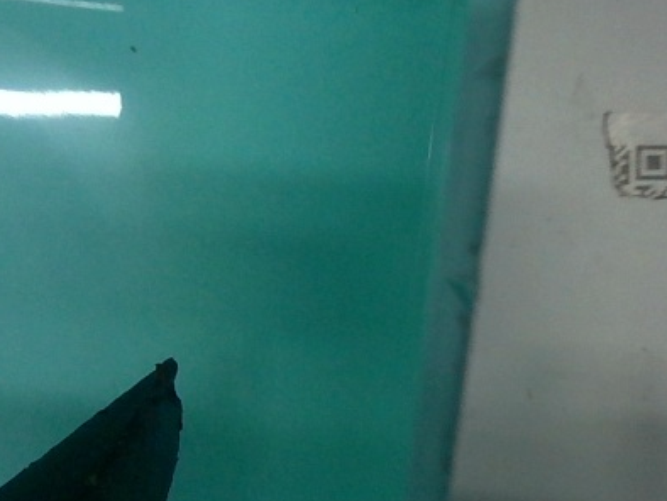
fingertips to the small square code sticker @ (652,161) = Right 47 mm; up 11 mm; forward 64 mm
